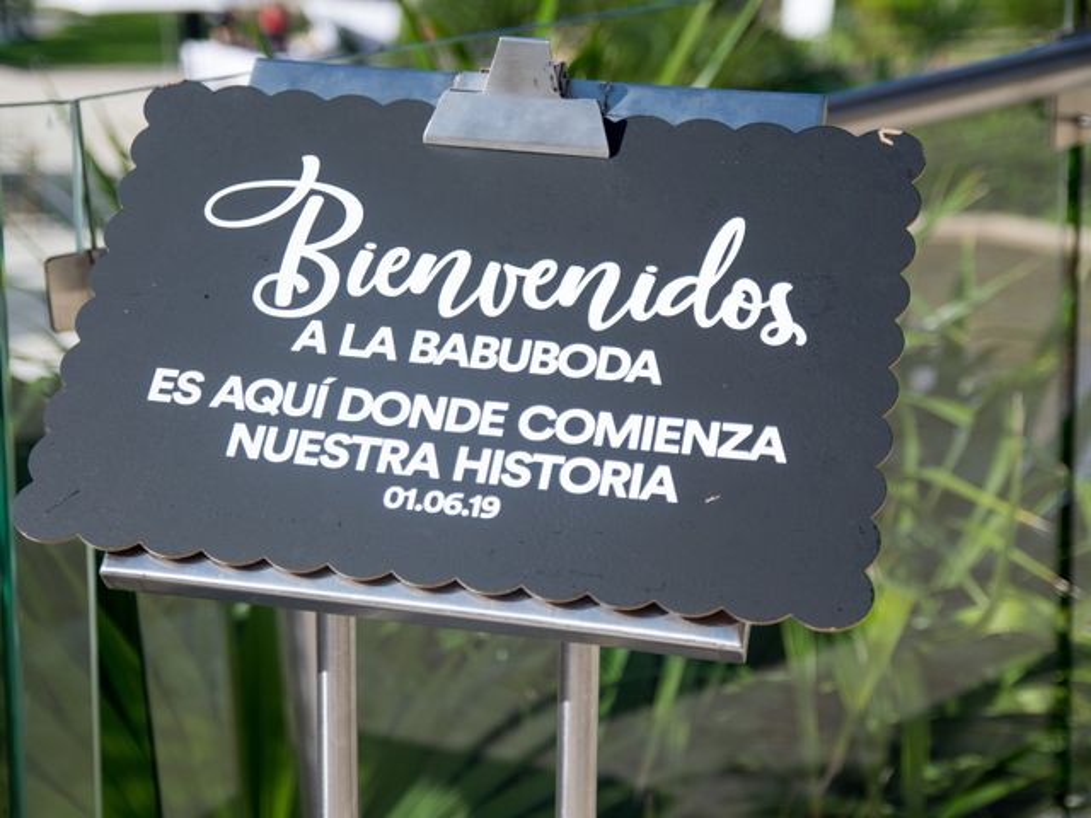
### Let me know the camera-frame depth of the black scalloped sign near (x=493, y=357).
The black scalloped sign near (x=493, y=357) is at a depth of 170 cm.

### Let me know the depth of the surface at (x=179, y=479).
The surface at (x=179, y=479) is at a depth of 169 cm.

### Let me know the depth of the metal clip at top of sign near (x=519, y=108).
The metal clip at top of sign near (x=519, y=108) is at a depth of 175 cm.

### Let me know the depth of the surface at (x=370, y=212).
The surface at (x=370, y=212) is at a depth of 175 cm.

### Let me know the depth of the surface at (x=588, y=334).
The surface at (x=588, y=334) is at a depth of 169 cm.

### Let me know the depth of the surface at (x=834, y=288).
The surface at (x=834, y=288) is at a depth of 167 cm.

